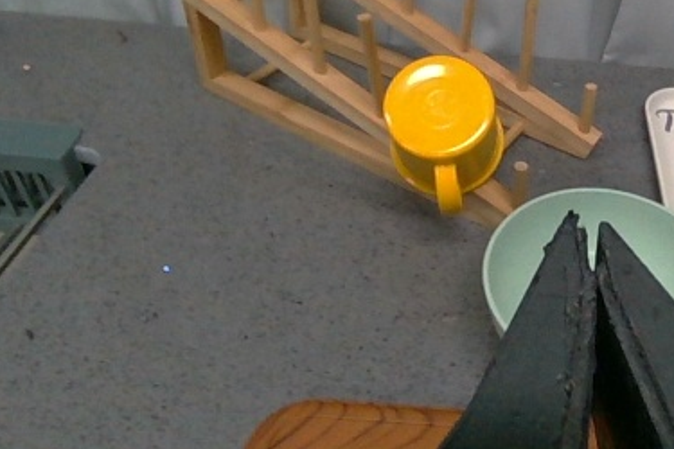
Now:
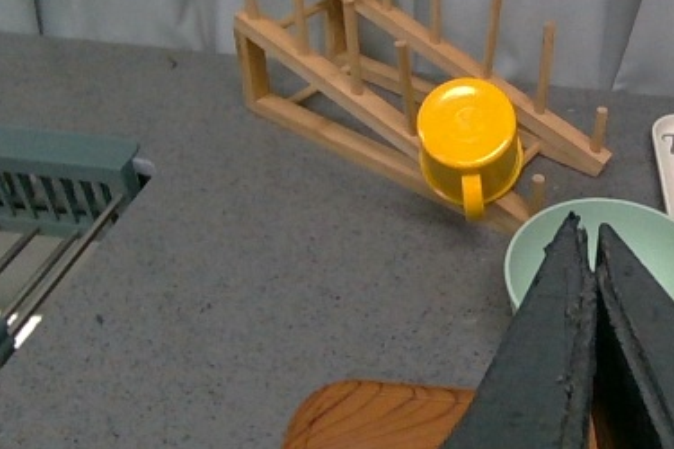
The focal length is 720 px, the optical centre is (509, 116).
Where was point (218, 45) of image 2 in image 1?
[173, 17]
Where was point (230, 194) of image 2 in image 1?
[183, 185]
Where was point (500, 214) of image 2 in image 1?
[480, 204]
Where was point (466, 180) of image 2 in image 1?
[440, 171]
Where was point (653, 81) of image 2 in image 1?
[645, 52]
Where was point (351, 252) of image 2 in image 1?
[315, 249]
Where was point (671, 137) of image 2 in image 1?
[665, 113]
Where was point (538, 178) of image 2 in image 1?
[521, 166]
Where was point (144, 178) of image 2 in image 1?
[88, 168]
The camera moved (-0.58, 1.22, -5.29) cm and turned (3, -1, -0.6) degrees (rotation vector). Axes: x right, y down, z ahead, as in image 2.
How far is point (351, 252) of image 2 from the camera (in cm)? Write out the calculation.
In image 1: (315, 249)
Lens distortion: small
Corrected for the turn = (315, 249) rotated by (-3, 1, 0.6) degrees = (325, 286)
Shift in y = 286 − 252 = 34 px
Pixels from centre = 286 − 116 = 170 px
Depth = (focal length × move down − pixels from centre × move ahead) / shift = (720 × 1.22 − 170 × (-5.29)) / 34 = (878.4 − (-899.3)) / 34 = 1777.7 / 34 = 52.3 cm
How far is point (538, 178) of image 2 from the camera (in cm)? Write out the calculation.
In image 1: (521, 166)
Lens distortion: small
Corrected for the turn = (521, 166) rotated by (-3, 1, 0.6) degrees = (533, 204)
Shift in y = 204 − 178 = 26 px
Pixels from centre = 204 − 116 = 88 px
Depth = (focal length × move down − pixels from centre × move ahead) / shift = (720 × 1.22 − 88 × (-5.29)) / 26 = (878.4 − (-465.52)) / 26 = 1343.92 / 26 = 51.7 cm
